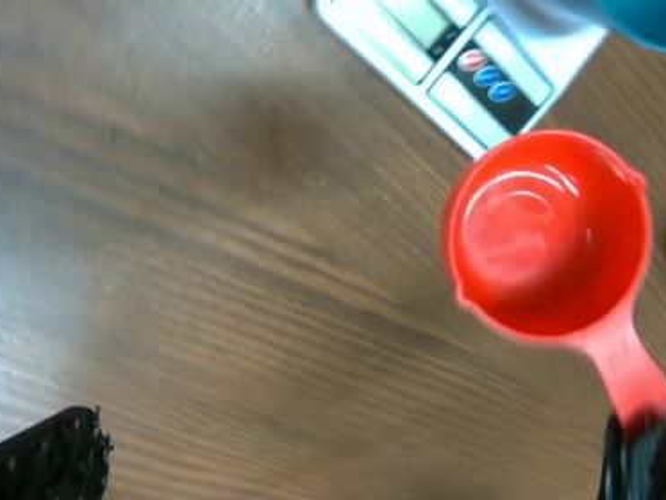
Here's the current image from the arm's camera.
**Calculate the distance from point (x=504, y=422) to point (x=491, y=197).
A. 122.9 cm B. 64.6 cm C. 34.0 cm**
C.

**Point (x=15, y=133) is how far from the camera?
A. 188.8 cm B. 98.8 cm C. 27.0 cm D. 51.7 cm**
C.

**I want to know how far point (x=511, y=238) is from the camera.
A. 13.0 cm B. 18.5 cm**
B.

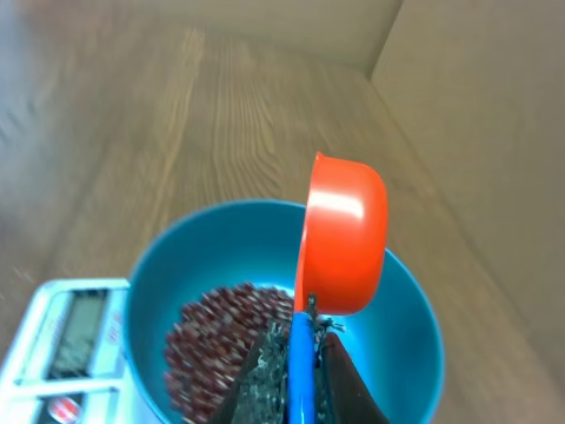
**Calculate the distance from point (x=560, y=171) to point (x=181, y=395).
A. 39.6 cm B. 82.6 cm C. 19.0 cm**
A.

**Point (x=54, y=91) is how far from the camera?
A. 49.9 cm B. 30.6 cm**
A.

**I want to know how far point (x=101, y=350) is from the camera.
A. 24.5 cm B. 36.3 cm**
A.

